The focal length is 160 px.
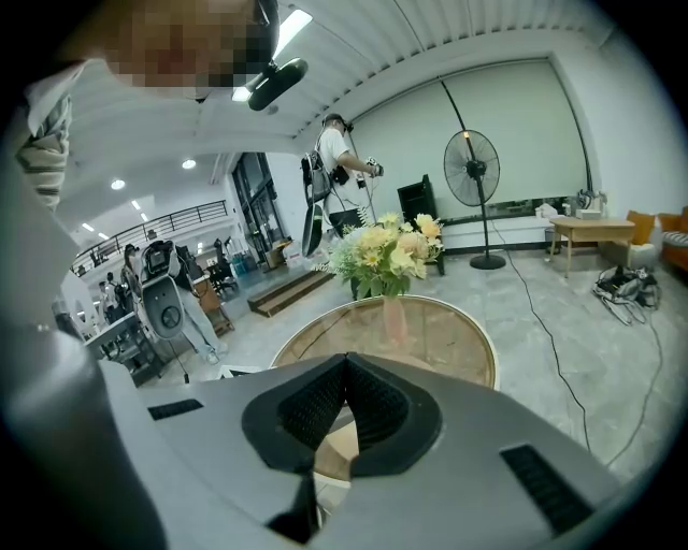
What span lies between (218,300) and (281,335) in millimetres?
963

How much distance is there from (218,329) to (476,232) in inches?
138.72

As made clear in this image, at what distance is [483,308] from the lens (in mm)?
947

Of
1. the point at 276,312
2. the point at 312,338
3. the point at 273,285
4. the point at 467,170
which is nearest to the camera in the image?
the point at 312,338

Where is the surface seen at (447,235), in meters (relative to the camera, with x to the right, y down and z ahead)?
(1.398, -0.537, 2.022)

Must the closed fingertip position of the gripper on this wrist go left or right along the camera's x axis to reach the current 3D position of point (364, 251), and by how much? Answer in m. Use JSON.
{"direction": "right", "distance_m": 0.038}

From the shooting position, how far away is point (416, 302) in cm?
57.2

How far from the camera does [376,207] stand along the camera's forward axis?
8.668ft

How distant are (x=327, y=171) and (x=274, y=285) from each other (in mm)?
1935

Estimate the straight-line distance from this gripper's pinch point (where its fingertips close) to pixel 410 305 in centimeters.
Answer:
54.4

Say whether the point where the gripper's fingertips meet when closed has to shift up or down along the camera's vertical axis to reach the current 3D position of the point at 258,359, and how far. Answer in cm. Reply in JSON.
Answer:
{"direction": "down", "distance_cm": 64.3}

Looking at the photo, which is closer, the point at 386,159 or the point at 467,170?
the point at 467,170

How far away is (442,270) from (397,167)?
5.630ft

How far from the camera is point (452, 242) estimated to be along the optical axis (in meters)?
2.014

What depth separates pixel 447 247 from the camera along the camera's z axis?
2076 mm

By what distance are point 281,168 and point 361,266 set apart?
4191 mm

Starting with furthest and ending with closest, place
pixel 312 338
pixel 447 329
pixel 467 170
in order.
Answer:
pixel 467 170
pixel 312 338
pixel 447 329

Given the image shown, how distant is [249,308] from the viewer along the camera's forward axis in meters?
2.226

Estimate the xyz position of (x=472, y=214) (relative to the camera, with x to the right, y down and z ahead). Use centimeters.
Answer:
(173.4, -83.3, 185.1)

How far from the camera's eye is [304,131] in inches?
97.18

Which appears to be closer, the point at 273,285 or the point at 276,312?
the point at 276,312

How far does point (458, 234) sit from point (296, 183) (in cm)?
328.6

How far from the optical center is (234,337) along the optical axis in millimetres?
1574

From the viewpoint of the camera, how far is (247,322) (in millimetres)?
1859

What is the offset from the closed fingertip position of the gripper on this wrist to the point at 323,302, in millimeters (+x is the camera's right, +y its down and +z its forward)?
(-270, 272, 1753)

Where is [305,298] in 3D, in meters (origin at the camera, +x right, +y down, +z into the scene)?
(-0.549, 0.317, 2.126)
